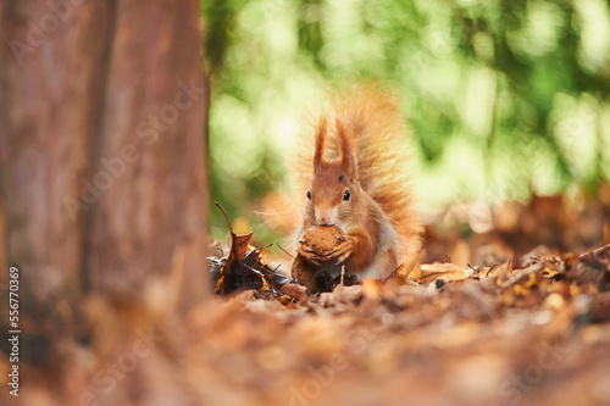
Input: I need the width of the nut. Measure in cm. Leave out the unit.
Output: 3.4
Input: I need the width of the red squirrel. Measure in cm. Leave out the unit.
Output: 10.5
Input: The nut seen at (322, 239) to the red squirrel seen at (360, 183), how far (cm)? Leave out the unit.
Output: 15.7
